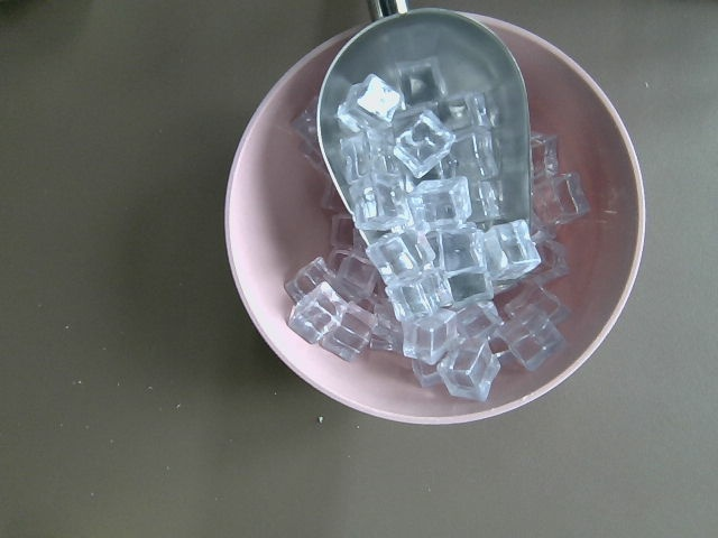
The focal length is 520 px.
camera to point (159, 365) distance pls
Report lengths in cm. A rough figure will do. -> ~36cm
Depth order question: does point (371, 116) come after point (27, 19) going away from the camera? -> no
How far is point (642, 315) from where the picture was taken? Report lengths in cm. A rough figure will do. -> ~33cm
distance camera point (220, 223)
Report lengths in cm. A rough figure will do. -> ~36cm
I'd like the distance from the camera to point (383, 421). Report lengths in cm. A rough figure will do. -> ~34cm
